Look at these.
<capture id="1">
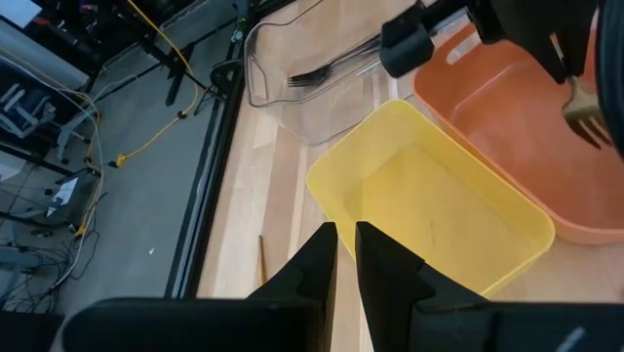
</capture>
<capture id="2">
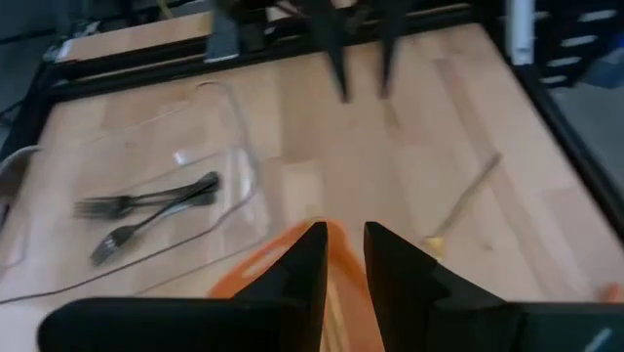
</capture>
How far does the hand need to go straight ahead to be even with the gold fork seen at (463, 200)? The gripper's remaining advance to be level with the gold fork seen at (463, 200) is 225 millimeters.
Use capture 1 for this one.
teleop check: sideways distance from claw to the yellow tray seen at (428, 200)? The side offset from the fingertips to the yellow tray seen at (428, 200) works out to 104 millimeters right.
